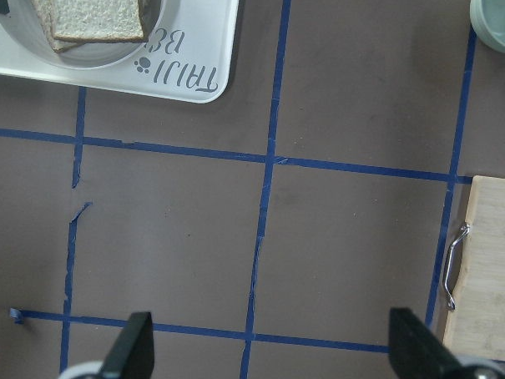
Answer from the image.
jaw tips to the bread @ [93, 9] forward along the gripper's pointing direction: 27.9 centimeters
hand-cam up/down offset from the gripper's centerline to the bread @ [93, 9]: up by 21.3 centimeters
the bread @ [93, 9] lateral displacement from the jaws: left by 17.2 centimeters
